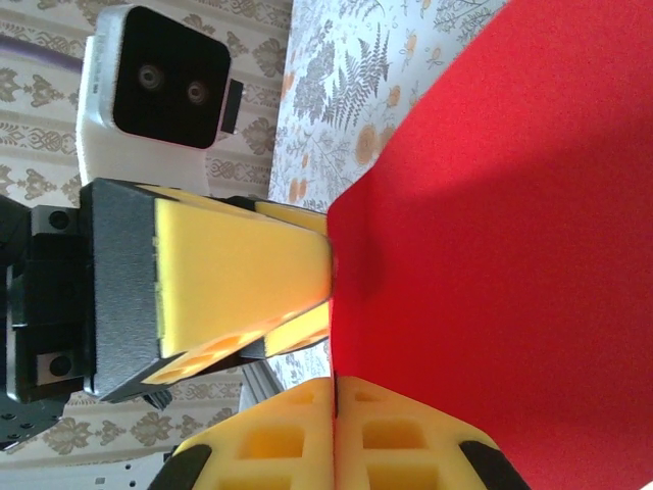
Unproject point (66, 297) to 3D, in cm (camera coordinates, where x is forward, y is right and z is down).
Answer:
(11.8, -7.9, 1.6)

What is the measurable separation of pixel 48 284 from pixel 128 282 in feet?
0.137

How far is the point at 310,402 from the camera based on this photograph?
0.077 meters

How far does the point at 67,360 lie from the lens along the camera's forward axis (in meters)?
0.123

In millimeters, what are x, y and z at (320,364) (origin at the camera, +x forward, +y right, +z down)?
(444, -10, 134)

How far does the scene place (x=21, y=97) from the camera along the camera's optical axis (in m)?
0.594

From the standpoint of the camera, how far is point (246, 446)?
0.066 meters

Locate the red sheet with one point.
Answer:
[510, 235]

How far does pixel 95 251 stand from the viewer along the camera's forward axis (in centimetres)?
10.3

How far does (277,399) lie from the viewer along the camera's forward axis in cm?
7.8

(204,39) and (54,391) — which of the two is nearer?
(54,391)

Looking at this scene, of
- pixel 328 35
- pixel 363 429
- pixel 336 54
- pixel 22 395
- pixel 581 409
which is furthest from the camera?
pixel 328 35

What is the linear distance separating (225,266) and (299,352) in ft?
1.458

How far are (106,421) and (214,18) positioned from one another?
73.1 cm

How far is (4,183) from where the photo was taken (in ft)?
1.971

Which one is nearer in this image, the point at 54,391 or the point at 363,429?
the point at 363,429

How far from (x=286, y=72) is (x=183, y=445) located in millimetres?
707

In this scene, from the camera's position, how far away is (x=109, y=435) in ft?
2.321
